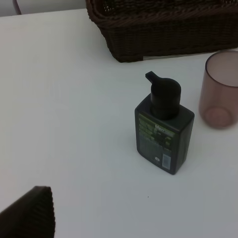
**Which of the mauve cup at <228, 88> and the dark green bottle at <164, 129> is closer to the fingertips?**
dark green bottle

